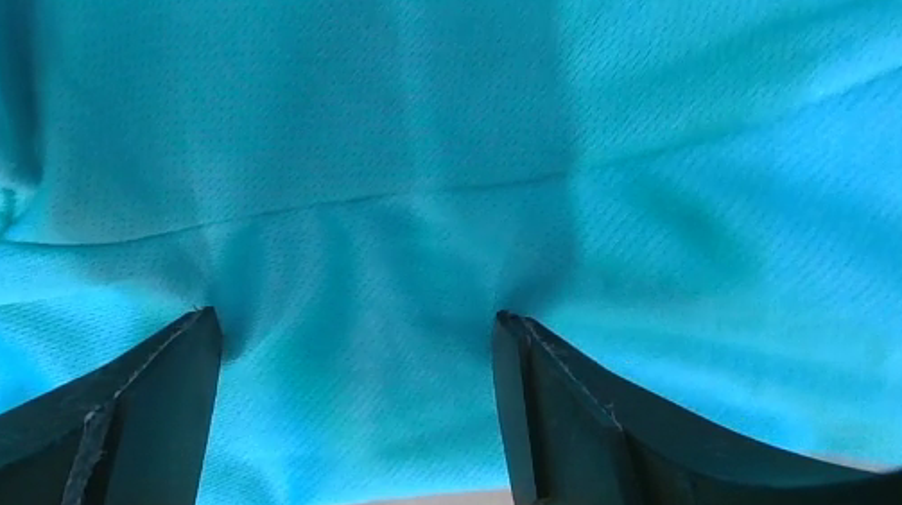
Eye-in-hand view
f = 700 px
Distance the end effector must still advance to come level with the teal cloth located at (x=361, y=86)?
3.0 centimeters
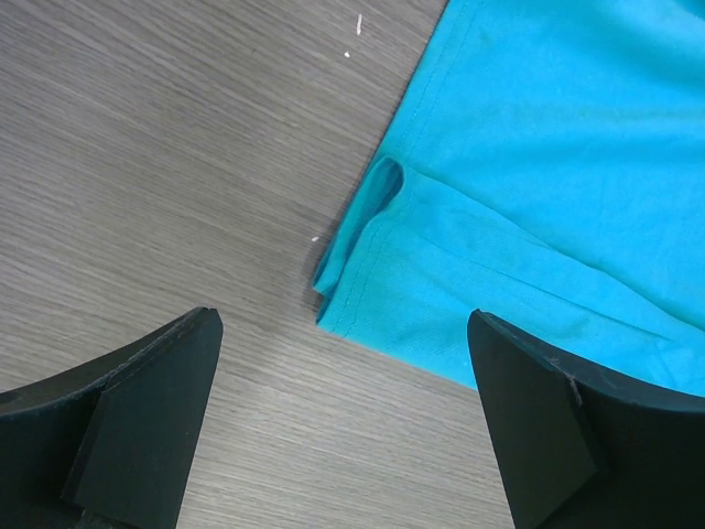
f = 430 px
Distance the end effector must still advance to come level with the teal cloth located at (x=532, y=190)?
12.3 centimeters
